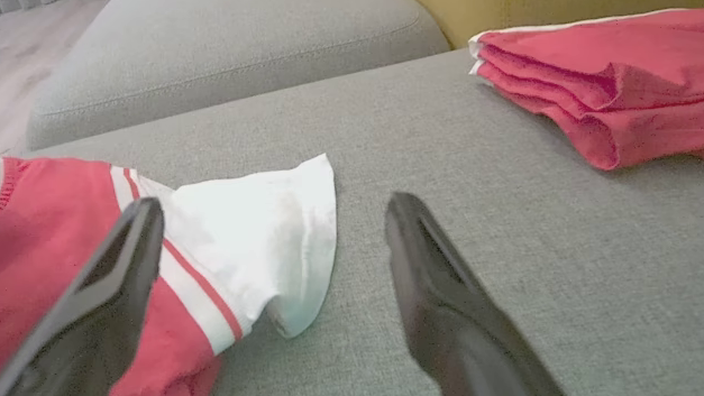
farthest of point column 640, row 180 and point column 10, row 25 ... point column 10, row 25
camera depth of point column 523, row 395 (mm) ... 70
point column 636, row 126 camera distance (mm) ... 271
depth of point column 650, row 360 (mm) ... 205
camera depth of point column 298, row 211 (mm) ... 271
